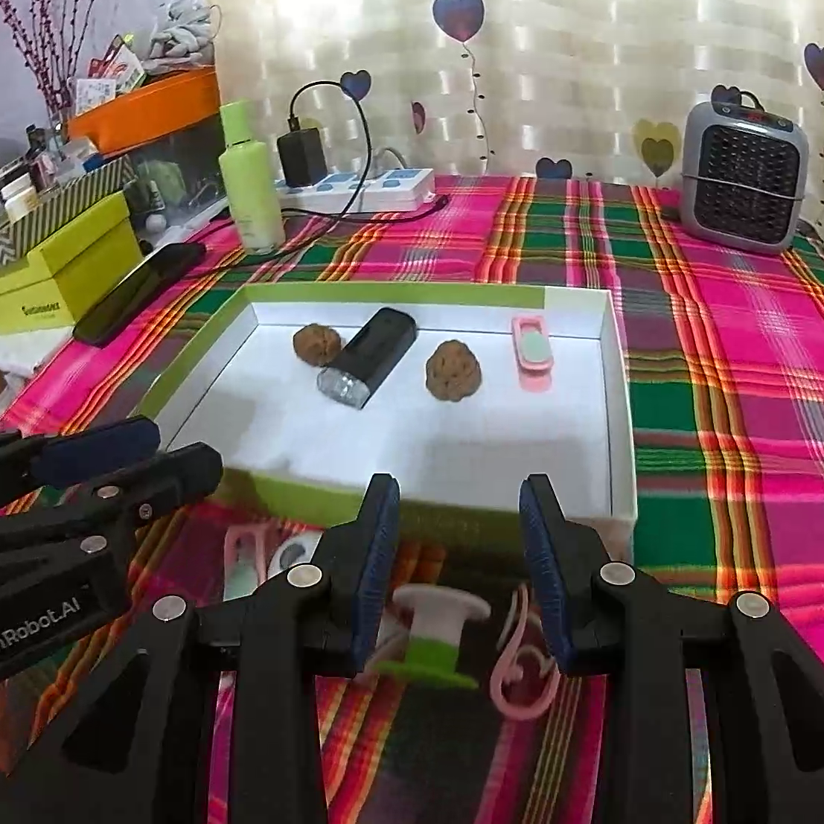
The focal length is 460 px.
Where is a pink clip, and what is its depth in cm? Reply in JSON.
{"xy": [534, 359], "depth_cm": 22.9}
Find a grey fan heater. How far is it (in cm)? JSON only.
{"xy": [746, 160], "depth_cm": 30.2}
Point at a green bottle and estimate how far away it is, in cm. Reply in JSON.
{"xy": [254, 201], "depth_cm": 38.1}
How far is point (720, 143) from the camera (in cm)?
30.6
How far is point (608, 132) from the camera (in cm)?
49.5
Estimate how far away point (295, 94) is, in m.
0.54
